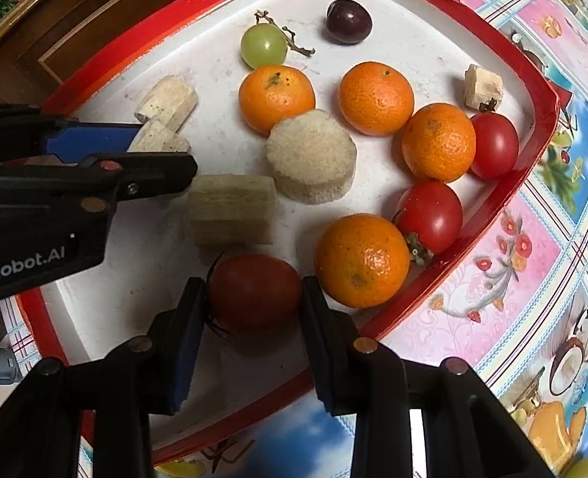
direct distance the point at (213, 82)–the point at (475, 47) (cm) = 16.6
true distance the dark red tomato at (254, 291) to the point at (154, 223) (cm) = 6.7
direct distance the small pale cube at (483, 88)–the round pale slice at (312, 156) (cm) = 10.2
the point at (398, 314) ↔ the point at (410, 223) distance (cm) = 3.3
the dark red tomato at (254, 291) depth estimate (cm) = 10.3
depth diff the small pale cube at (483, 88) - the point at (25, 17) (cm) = -23.3
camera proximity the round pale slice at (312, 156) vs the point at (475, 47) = round pale slice at (312, 156)
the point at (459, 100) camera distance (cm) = 14.5
